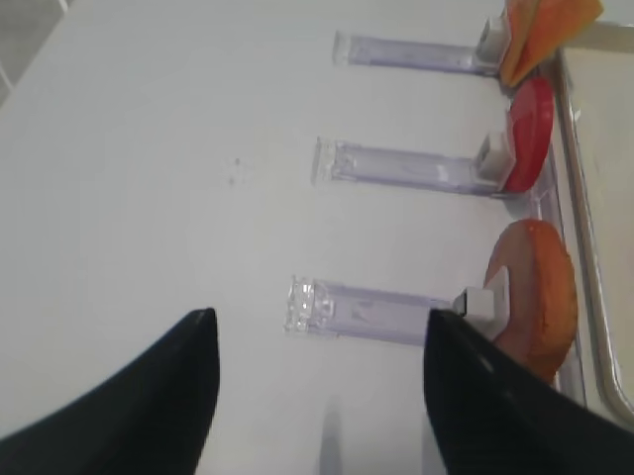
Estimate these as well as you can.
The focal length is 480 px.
Estimate the camera's range to point <228, 448>.
A) 0.074 m
B) 0.545 m
C) 0.144 m
D) 0.280 m
Answer:
D) 0.280 m
Estimate the camera's range to point <71, 99>.
A) 0.751 m
B) 0.133 m
C) 0.237 m
D) 0.422 m
Answer:
D) 0.422 m
Estimate the camera's range to point <454, 118>.
A) 0.110 m
B) 0.214 m
C) 0.417 m
D) 0.056 m
Answer:
C) 0.417 m
Estimate the camera's range to point <186, 76>.
A) 0.240 m
B) 0.803 m
C) 0.132 m
D) 0.439 m
Answer:
D) 0.439 m
